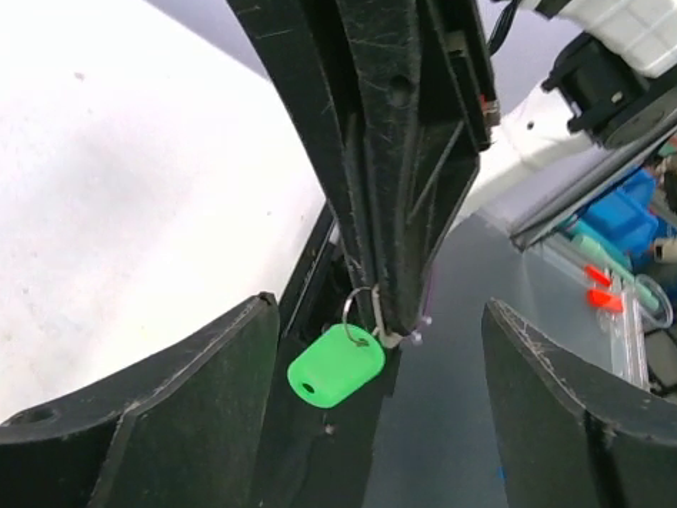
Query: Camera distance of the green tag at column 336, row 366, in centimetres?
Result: 18.3 cm
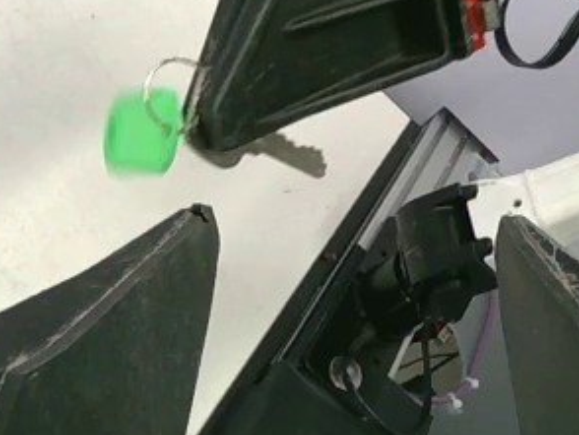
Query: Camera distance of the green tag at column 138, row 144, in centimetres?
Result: 18.6 cm
